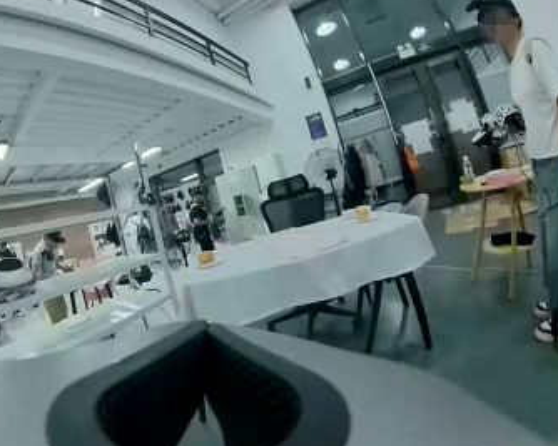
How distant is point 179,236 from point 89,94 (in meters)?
2.020

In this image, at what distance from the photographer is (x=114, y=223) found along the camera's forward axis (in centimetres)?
212.4

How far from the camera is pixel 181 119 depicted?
380.3cm

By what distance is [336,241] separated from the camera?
3.914 ft

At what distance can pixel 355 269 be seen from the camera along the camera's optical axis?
1119mm

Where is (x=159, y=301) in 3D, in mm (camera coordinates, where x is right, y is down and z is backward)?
(-947, 677, -1882)

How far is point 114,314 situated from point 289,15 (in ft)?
18.643

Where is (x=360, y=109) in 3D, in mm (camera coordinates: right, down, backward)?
(1555, -2006, -4405)

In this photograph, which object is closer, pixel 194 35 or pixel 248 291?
pixel 248 291

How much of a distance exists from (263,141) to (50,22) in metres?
4.095

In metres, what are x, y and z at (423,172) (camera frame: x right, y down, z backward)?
(2.531, -0.795, -4.265)

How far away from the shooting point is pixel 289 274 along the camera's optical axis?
1.067 meters

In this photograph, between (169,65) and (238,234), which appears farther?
(238,234)

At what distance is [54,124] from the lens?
223.1cm

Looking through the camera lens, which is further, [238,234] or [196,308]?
[238,234]

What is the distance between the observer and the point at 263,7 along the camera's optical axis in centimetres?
420.5

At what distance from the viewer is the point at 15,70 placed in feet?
3.816

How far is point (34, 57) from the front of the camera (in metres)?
0.990

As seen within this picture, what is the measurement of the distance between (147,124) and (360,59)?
158.76 inches

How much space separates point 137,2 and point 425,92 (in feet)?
15.375

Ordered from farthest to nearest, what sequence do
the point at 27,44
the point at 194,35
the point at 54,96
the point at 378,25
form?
the point at 378,25
the point at 194,35
the point at 54,96
the point at 27,44

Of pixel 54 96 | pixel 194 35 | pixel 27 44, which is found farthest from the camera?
pixel 194 35

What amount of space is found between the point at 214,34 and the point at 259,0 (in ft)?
4.049
